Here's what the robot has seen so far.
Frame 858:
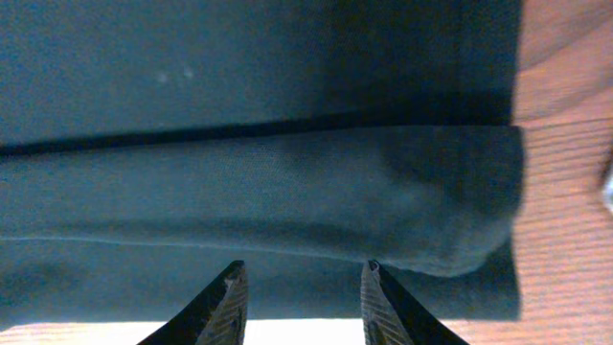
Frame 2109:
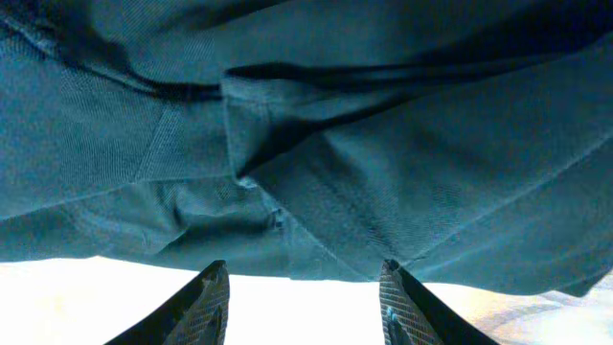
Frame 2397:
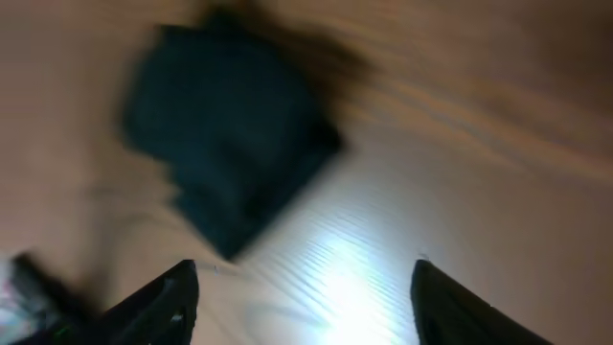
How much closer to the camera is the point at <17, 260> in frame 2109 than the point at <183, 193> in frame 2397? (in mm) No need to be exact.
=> 125mm
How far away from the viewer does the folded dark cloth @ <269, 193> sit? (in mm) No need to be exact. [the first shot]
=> 139mm
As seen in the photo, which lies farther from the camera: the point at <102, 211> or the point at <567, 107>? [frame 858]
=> the point at <102, 211>
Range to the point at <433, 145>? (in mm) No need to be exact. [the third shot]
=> 228mm
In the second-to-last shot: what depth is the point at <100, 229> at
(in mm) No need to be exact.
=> 167mm
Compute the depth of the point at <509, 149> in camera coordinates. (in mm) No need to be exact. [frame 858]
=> 118mm
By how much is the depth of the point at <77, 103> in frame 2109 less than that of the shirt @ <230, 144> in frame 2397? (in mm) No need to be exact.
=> 153mm
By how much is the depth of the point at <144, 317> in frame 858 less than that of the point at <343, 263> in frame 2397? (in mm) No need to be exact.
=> 89mm
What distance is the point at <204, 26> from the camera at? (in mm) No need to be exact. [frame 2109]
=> 114mm
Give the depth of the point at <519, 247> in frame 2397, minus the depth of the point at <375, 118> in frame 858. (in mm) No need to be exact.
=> 79mm
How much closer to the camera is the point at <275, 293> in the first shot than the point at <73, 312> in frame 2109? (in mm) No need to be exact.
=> 88mm
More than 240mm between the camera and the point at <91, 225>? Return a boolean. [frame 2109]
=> false
